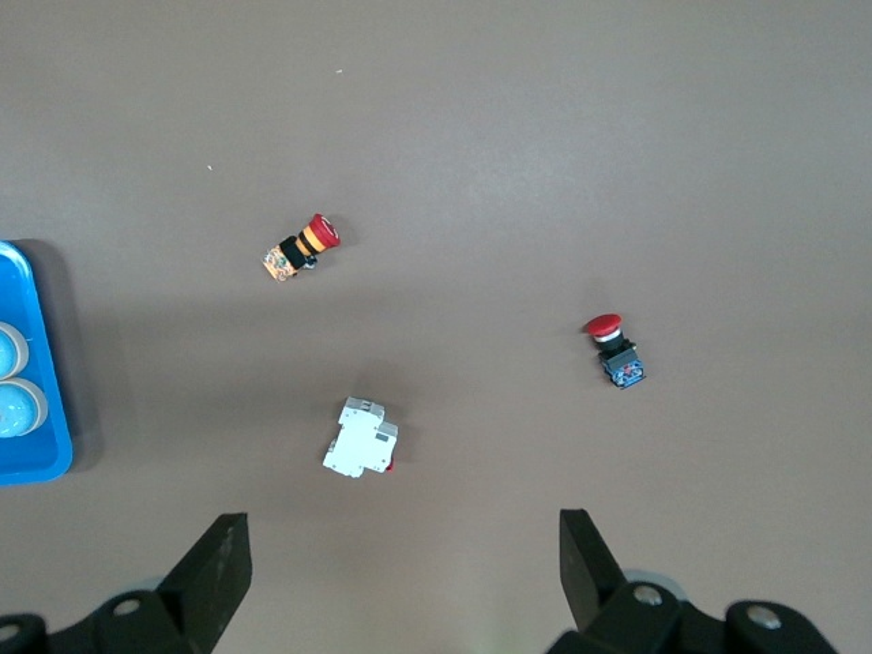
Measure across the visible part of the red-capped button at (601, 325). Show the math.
Physical size ~ 3.6 cm
Opposite edges: (587, 328), (621, 323)
Size in the image = sqrt((621 - 587)**2 + (328 - 323)**2) = 34 px
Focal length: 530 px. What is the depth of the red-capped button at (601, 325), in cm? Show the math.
Distance from the camera = focal length * physical size / size in the image = 530 * 3.6 / 34 = 56.1 cm
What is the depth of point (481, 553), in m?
0.640
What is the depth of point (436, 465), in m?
0.617
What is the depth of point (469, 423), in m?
0.608
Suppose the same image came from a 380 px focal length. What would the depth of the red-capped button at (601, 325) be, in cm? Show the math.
Distance from the camera = focal length * physical size / size in the image = 380 * 3.6 / 34 = 40.2 cm
